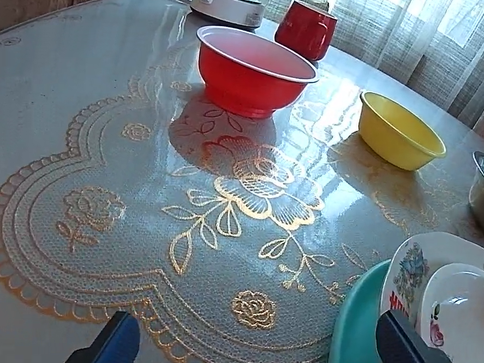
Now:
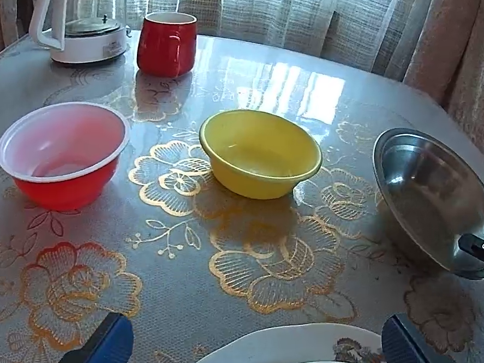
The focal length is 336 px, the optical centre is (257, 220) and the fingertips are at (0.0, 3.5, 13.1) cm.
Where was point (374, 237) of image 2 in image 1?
[472, 223]
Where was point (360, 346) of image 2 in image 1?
out of view
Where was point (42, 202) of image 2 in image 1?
[230, 94]
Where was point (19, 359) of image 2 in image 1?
[203, 214]
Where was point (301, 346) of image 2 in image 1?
[466, 257]
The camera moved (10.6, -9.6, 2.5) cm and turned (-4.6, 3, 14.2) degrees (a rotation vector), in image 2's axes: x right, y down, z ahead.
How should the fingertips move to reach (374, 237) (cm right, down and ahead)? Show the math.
Same point in image 1: (472, 223)
Lens distortion: too large to triangulate
Estimated depth ≈ 30.8 cm
Right of the camera ≈ 11.2 cm
Down from the camera ≈ 1.6 cm
Offset = (right, down, depth) - fingertips = (11.2, 1.6, 30.8) - (0.0, 3.5, 13.1) = (11.2, -1.9, 17.7) cm
Between the fingers? no
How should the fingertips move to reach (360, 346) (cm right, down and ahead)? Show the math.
Same point in image 1: out of view, so can't triangulate
Estimated depth ≈ 18.2 cm
Right of the camera ≈ 6.1 cm
Down from the camera ≈ 7.5 cm
Offset = (right, down, depth) - fingertips = (6.1, 7.5, 18.2) - (0.0, 3.5, 13.1) = (6.1, 4.0, 5.1) cm
Between the fingers? no
